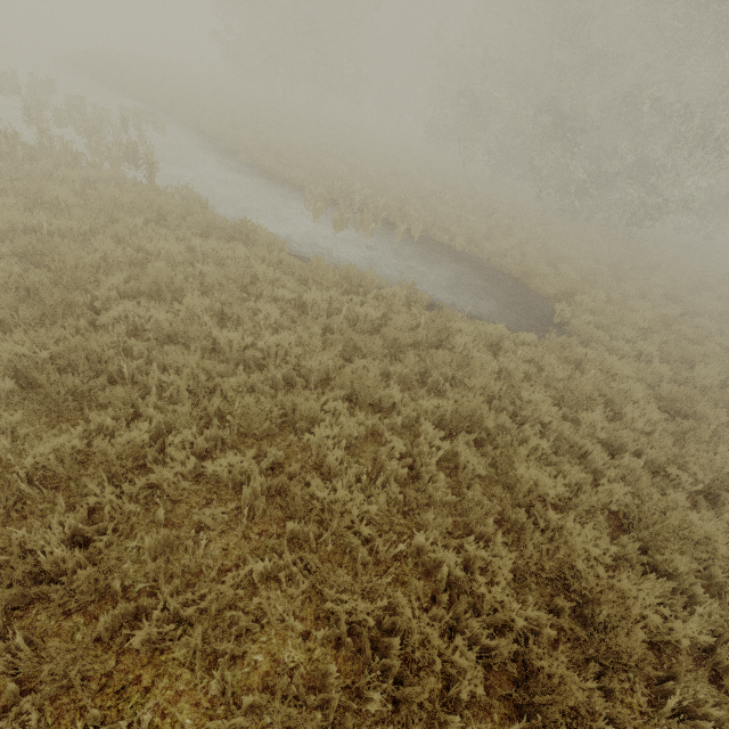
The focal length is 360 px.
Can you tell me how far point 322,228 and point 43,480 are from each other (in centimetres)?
985

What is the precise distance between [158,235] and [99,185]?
3.57 metres

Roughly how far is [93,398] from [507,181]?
30.0 m

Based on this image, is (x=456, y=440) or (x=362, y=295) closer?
(x=456, y=440)

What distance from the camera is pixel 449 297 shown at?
32.2 feet

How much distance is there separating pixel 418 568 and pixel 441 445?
1.66 meters

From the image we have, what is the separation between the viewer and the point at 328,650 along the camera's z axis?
10.6 ft

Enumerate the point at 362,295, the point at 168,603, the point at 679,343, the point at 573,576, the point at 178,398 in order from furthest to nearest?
the point at 679,343, the point at 362,295, the point at 178,398, the point at 573,576, the point at 168,603

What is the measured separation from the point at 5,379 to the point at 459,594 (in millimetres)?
5318

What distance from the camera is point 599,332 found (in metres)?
9.29

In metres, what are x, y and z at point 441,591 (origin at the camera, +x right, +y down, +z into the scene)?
(0.80, 2.35, 3.78)

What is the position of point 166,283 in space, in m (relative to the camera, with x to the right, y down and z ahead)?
(-3.29, -1.36, 6.07)

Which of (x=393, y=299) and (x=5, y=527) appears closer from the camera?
(x=5, y=527)

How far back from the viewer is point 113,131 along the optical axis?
501 inches

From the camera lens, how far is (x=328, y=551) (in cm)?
382

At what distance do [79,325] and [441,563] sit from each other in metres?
5.74

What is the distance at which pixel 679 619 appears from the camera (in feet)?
13.1

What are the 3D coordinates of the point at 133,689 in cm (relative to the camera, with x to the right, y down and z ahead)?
(-174, 245, 275)

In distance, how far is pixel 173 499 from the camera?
3.89 meters

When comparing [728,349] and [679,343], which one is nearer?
[679,343]

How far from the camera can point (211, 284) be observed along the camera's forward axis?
6.50 meters

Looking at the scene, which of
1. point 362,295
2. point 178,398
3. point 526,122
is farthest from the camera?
point 526,122

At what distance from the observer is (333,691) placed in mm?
2766
